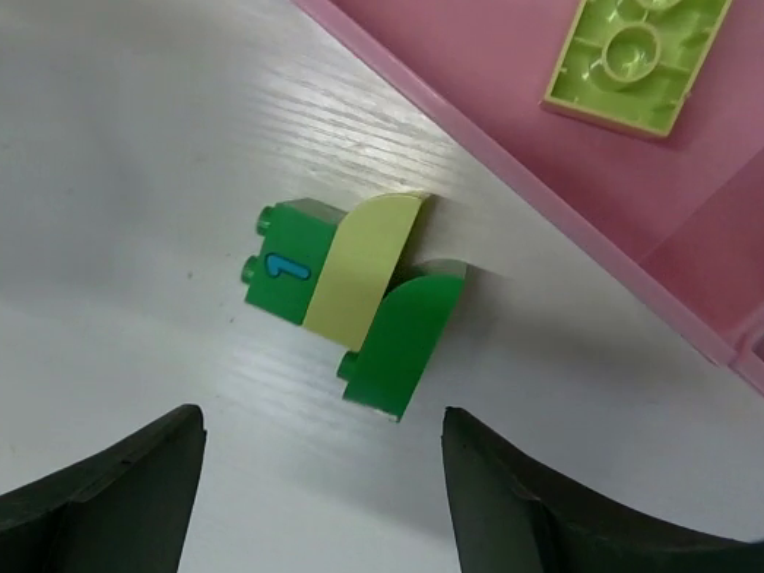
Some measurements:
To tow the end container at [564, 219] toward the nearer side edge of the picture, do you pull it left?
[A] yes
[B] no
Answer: B
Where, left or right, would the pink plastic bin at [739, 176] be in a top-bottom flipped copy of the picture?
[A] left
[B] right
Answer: B
